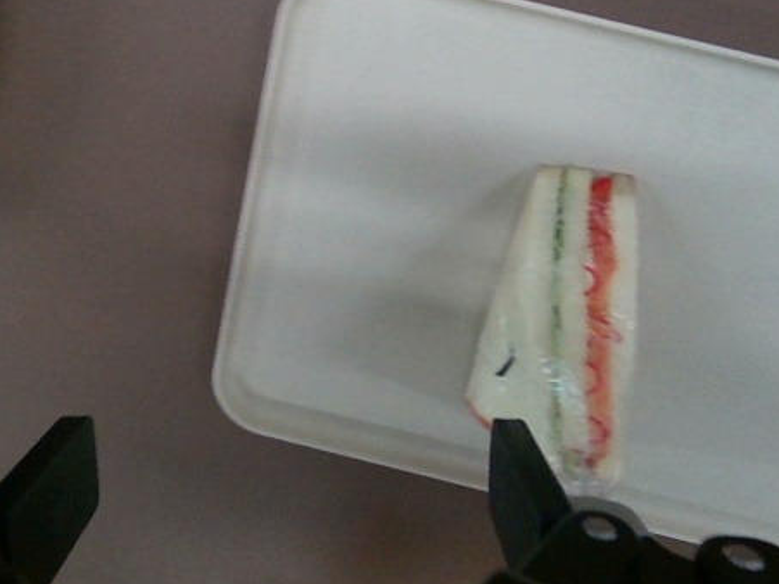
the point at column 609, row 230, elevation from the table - 0.030 metres
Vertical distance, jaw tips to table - 0.199 metres
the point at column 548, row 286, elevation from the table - 0.050 metres
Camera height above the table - 0.337 metres
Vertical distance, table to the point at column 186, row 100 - 0.000 metres
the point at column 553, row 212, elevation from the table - 0.023 metres
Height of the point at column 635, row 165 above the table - 0.000 metres
